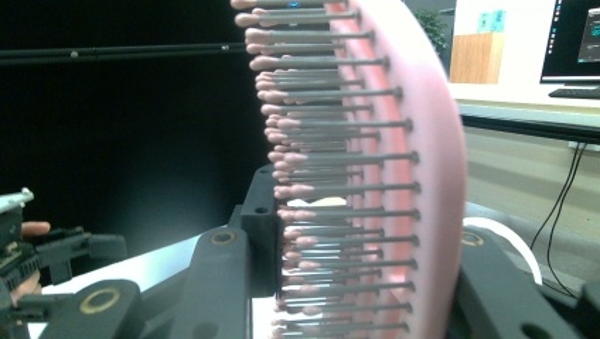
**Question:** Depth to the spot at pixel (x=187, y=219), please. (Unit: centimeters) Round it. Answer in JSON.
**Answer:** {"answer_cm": 140}

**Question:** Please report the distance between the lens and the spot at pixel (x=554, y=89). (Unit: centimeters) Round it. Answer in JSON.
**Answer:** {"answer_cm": 139}

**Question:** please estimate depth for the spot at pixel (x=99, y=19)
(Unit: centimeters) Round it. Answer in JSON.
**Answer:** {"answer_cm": 103}

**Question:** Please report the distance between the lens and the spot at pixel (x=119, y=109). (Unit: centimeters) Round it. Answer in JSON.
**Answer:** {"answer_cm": 113}

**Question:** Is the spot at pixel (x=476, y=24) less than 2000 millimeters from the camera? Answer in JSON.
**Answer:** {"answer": false}

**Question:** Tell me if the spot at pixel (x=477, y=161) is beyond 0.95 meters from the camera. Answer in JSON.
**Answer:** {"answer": true}

